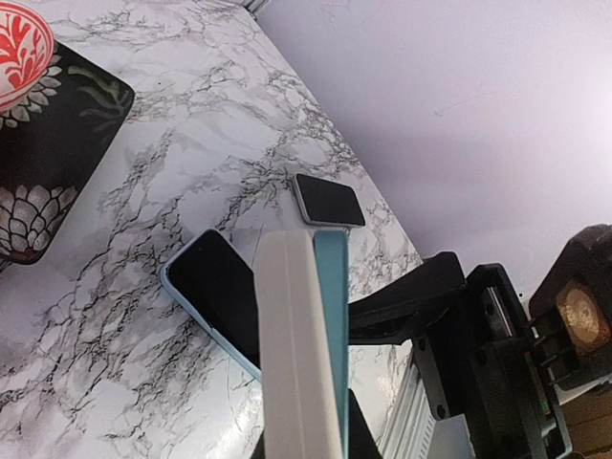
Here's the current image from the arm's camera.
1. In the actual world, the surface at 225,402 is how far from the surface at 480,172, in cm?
61.6
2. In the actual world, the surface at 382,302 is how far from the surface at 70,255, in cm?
20.9
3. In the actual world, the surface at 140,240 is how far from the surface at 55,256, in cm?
7.2
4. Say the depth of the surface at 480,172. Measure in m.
0.597
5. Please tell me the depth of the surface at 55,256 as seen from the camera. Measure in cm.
17.7
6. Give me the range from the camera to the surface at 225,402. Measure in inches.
9.0
